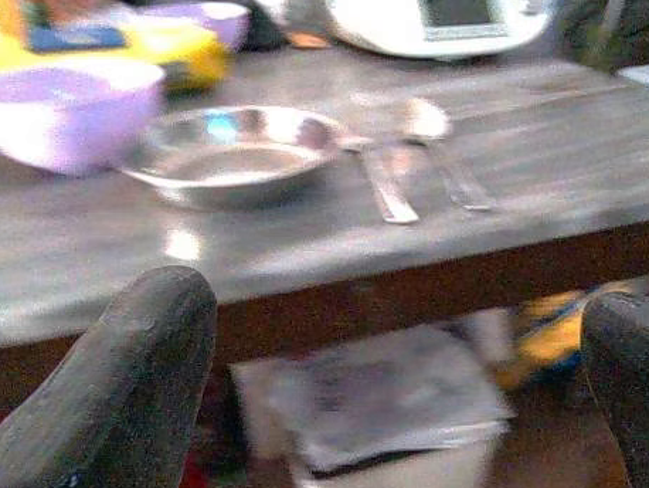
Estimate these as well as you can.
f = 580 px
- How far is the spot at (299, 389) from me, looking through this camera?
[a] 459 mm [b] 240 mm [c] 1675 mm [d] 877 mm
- d
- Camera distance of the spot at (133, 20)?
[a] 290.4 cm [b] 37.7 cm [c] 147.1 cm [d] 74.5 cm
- d
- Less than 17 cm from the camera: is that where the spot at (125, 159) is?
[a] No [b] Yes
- a
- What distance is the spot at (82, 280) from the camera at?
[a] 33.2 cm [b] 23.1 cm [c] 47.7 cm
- a
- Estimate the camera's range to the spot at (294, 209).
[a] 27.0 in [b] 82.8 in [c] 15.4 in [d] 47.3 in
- c
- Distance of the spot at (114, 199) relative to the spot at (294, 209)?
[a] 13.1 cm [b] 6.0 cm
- a
